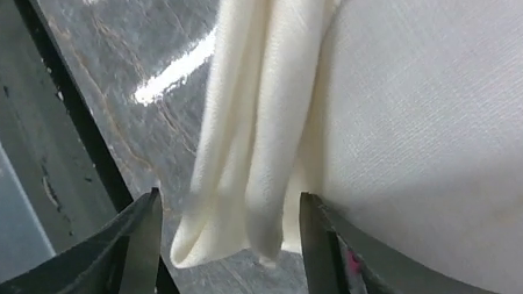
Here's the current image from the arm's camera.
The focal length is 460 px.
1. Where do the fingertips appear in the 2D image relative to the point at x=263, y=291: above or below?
above
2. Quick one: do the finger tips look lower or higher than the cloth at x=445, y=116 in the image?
lower
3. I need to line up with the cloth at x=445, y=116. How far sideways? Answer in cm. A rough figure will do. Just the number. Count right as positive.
6
